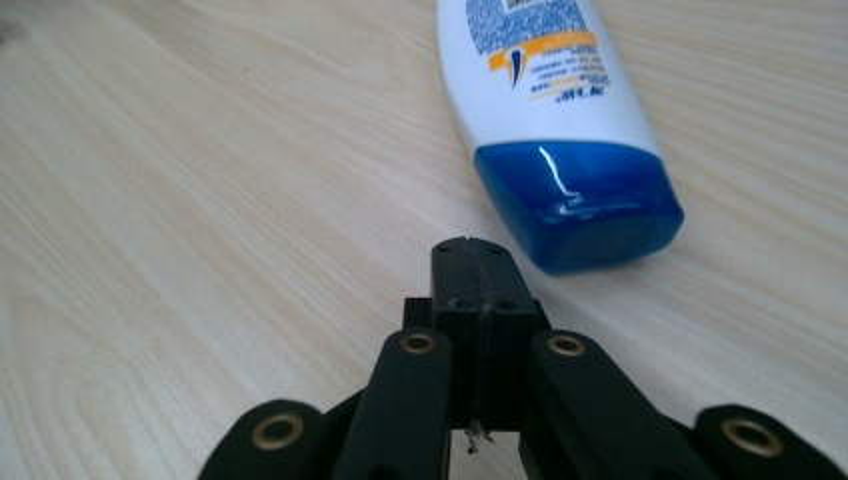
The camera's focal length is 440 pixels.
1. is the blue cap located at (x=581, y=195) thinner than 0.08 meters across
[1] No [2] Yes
[2]
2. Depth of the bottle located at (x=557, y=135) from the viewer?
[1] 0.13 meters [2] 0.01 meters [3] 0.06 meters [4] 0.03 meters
[1]
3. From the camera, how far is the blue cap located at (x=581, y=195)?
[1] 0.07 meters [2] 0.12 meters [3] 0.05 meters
[2]
